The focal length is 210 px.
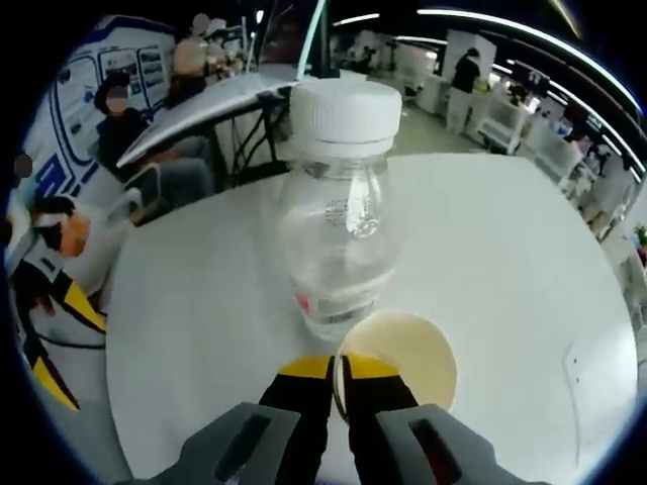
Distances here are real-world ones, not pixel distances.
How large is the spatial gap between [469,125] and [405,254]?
3.238 m

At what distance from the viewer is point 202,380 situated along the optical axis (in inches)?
5.59

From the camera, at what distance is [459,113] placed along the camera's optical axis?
2153 millimetres

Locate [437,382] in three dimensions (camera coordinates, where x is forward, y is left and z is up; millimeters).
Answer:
(89, -56, -70)

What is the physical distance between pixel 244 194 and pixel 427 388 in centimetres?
31.3

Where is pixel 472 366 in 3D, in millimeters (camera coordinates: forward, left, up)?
(152, -134, -110)

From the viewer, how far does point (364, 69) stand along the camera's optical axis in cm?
302.9

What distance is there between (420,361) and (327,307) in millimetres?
60

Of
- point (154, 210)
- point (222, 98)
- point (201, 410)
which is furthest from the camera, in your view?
point (154, 210)

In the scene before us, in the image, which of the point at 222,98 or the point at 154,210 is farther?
the point at 154,210

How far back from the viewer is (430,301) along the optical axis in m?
0.196

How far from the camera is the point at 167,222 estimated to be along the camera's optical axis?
26.0 centimetres

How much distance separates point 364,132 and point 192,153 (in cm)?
141.0

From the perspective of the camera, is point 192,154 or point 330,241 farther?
point 192,154

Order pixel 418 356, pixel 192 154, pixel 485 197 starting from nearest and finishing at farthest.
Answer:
pixel 418 356, pixel 485 197, pixel 192 154

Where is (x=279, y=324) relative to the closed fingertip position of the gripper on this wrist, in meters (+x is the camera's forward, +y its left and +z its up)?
(0.053, 0.060, -0.011)

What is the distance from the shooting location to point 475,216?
0.275 meters

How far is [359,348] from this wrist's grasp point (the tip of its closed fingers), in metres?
0.025

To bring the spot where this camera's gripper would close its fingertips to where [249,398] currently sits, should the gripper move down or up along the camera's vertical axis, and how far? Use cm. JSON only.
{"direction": "down", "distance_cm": 6.8}

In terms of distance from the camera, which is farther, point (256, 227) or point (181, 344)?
point (256, 227)

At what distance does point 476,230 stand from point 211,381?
365mm

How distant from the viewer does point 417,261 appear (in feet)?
0.738

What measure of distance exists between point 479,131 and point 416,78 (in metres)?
1.893

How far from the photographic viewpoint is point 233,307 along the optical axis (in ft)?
0.617

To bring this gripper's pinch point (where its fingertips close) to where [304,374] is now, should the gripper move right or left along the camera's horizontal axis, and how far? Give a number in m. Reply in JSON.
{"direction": "left", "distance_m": 0.023}

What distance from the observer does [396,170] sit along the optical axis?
33.4 cm

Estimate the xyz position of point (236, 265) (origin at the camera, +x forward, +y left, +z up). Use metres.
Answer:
(0.217, 0.107, -0.015)
